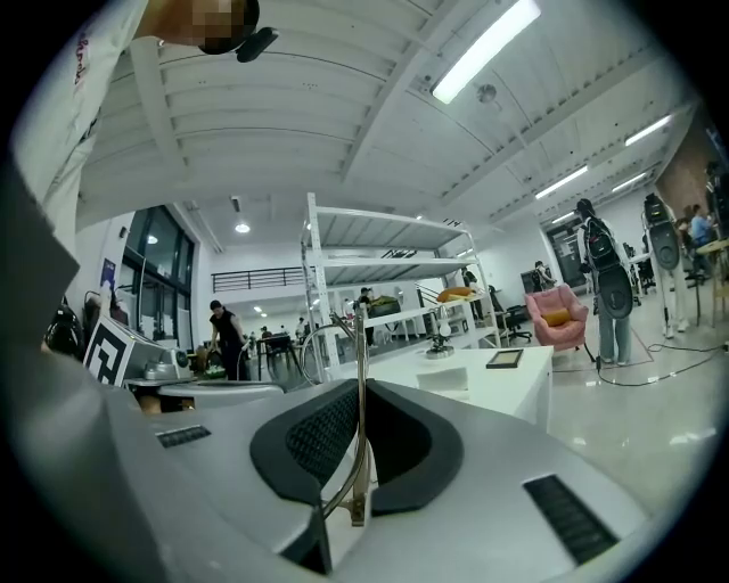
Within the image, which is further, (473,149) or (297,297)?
(297,297)

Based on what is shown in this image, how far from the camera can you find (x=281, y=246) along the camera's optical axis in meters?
6.516

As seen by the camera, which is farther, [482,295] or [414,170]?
[414,170]

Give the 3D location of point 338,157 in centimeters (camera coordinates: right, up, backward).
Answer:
(-30.0, 155.4, -170.5)

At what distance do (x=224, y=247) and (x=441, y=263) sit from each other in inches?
309.94

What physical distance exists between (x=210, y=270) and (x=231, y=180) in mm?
6023

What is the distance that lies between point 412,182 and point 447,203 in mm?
820

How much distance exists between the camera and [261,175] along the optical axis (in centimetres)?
163.5

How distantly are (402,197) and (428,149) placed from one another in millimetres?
971

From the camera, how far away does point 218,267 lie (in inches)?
219.69

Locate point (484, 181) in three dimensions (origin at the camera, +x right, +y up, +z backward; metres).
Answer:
(2.136, 1.942, -2.390)

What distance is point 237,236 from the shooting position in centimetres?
540.5

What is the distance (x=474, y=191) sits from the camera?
2.677 metres

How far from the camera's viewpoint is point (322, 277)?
3.346ft

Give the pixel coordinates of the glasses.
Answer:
(359, 343)

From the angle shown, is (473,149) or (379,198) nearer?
(473,149)

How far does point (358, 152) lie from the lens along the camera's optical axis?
1.487 metres

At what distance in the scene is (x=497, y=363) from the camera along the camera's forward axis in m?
0.479
